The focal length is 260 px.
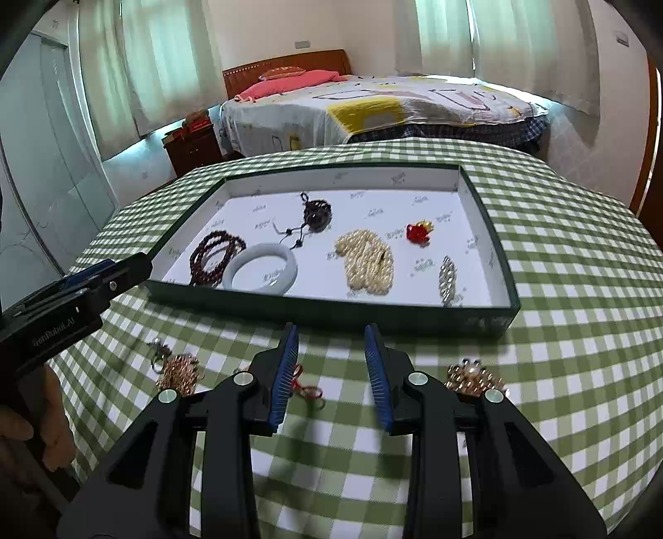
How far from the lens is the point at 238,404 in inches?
2.55

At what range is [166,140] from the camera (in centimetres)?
160.7

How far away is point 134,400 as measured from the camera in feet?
0.46

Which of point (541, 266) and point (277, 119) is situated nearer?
point (541, 266)

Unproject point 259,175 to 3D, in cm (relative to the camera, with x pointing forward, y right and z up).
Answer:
(33.3, -10.2, 12.9)

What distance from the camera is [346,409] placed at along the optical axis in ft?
0.43

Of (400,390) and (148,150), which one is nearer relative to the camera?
(400,390)

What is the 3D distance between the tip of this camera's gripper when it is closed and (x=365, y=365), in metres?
0.04

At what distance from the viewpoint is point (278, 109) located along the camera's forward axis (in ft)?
2.47

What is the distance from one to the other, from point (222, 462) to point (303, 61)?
2960 mm

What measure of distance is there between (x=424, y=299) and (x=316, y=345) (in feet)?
0.28

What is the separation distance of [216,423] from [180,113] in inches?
102.56

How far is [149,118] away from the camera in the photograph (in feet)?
5.09

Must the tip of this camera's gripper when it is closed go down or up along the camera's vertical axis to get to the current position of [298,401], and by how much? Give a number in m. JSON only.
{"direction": "down", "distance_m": 0.045}

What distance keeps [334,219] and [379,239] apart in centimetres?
6.7

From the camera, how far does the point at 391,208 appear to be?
27.0cm

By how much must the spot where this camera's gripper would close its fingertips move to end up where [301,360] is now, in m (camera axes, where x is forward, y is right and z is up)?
(0.031, -0.021, -0.025)

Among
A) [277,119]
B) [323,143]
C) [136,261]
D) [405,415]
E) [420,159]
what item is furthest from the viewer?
[277,119]

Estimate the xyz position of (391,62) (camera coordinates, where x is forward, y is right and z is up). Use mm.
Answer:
(1745, 548, 1887)

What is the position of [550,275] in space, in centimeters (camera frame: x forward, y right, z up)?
(17.0, 20.0, -0.8)

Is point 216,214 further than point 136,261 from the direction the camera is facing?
Yes

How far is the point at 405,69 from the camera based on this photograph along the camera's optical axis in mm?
1595

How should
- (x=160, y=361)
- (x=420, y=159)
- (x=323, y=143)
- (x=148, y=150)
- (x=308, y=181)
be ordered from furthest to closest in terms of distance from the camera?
(x=148, y=150), (x=323, y=143), (x=420, y=159), (x=308, y=181), (x=160, y=361)

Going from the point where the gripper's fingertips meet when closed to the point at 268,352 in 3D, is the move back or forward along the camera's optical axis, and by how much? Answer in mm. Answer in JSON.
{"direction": "back", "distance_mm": 35}

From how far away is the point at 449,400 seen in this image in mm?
64

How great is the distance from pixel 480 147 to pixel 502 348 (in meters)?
0.47
